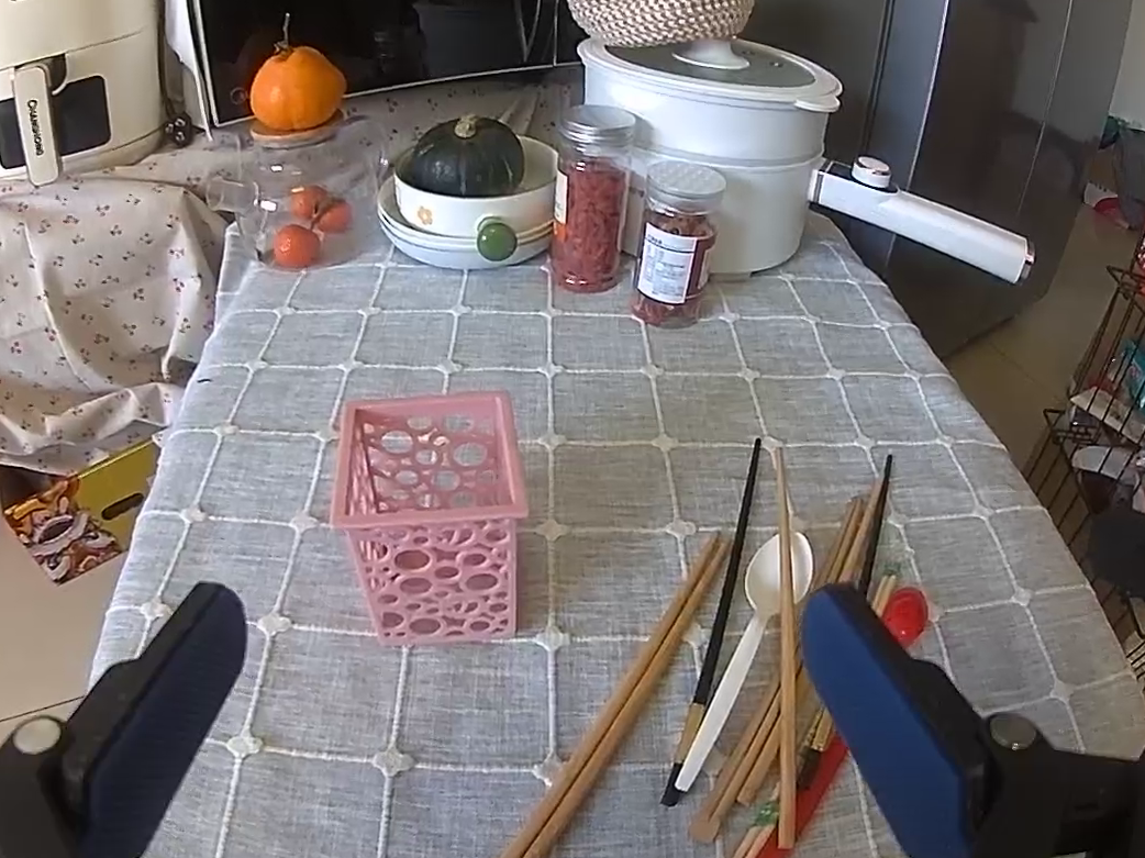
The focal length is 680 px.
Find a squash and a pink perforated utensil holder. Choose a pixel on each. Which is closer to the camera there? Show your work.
Squash: pixel (474, 153), depth ≈ 53.6 cm
Pink perforated utensil holder: pixel (431, 486), depth ≈ 31.8 cm
Comparison: 31.8 < 53.6
Closer: pink perforated utensil holder
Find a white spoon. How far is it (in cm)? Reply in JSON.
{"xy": [767, 565], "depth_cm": 33.8}
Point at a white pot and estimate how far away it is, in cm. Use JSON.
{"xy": [743, 109], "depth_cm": 44.9}
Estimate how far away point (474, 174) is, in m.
0.54
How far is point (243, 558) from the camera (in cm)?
34.8
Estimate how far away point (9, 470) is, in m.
0.61
